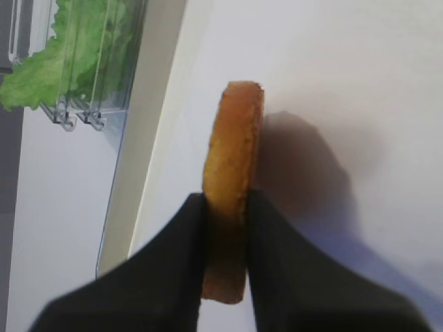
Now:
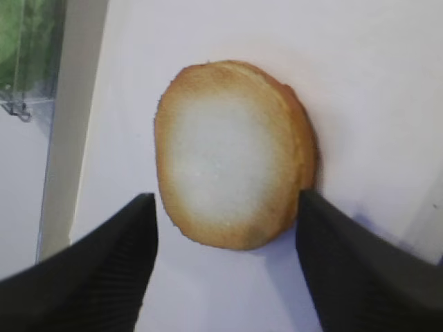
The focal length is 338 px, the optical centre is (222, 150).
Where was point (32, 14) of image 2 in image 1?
[113, 28]
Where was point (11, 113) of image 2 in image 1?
[86, 122]
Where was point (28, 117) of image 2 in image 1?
[102, 126]
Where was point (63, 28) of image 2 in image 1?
[139, 41]
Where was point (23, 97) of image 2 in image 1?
[99, 106]
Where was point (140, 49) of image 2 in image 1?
[215, 62]
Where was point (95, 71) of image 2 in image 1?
[165, 83]
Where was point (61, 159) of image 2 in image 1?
[128, 168]
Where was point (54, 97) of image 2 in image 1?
[126, 108]
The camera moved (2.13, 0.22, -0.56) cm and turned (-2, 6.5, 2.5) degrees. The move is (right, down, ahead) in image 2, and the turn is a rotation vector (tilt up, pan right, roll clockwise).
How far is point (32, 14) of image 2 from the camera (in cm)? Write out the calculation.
Same point in image 1: (113, 28)
Lens distortion: small
Corrected for the turn = (113, 28) rotated by (2, -6.5, -2.5) degrees = (61, 15)
Disparity in x = 61 − 32 = 29 px
Pixels from centre = 61 − 222 = -161 px
Depth = (focal length × move right − pixels from centre × move ahead) / disparity = (338 × 2.13 − (-161) × (-0.56)) / 29 = (719.94 − 90.16) / 29 = 629.78 / 29 = 21.7 cm
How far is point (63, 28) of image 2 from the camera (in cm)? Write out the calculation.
Same point in image 1: (139, 41)
Lens distortion: small
Corrected for the turn = (139, 41) rotated by (2, -6.5, -2.5) degrees = (90, 28)
Disparity in x = 90 − 63 = 27 px
Pixels from centre = 90 − 222 = -132 px
Depth = (focal length × move right − pixels from centre × move ahead) / disparity = (338 × 2.13 − (-132) × (-0.56)) / 27 = (719.94 − 73.92) / 27 = 646.02 / 27 = 23.9 cm
